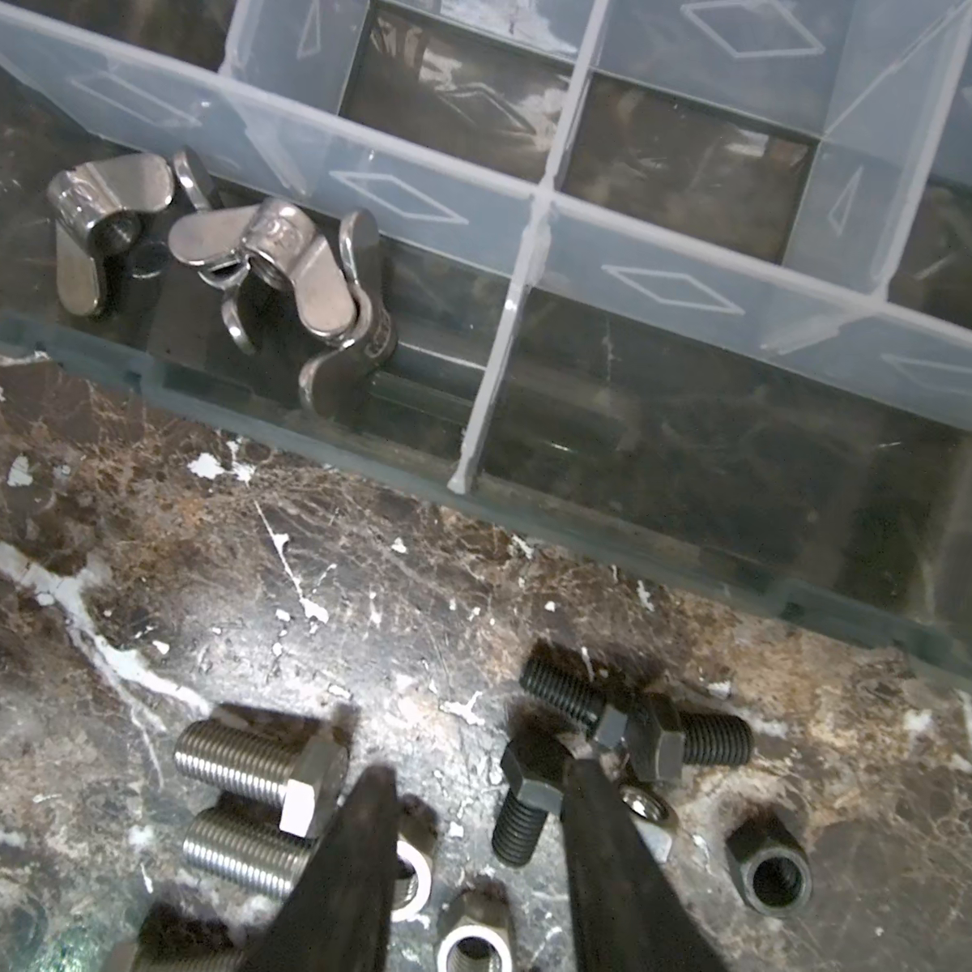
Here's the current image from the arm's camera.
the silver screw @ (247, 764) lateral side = left
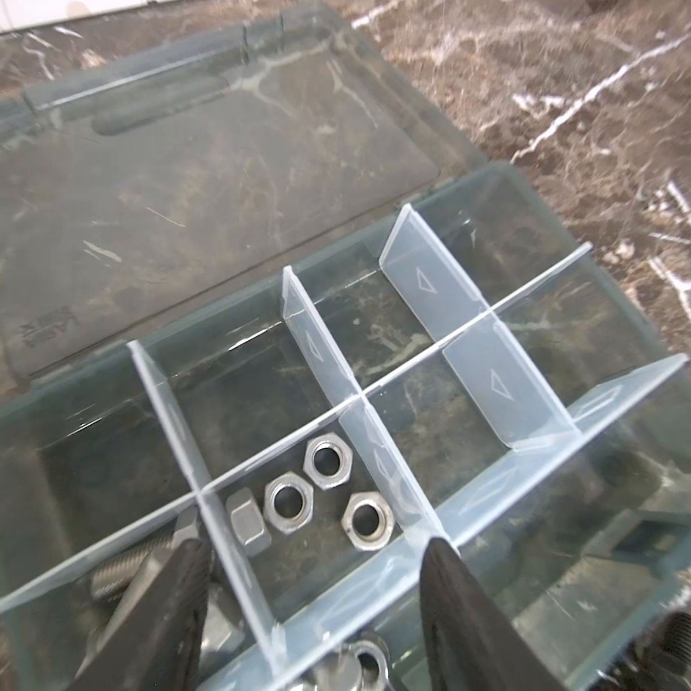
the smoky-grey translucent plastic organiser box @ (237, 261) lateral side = left
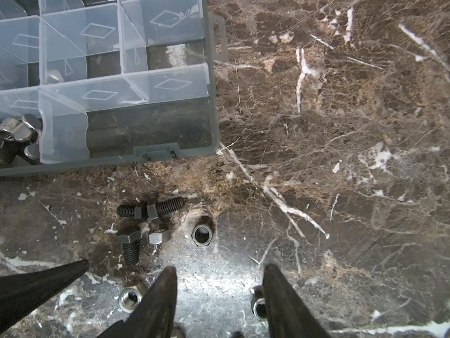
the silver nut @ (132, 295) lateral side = left
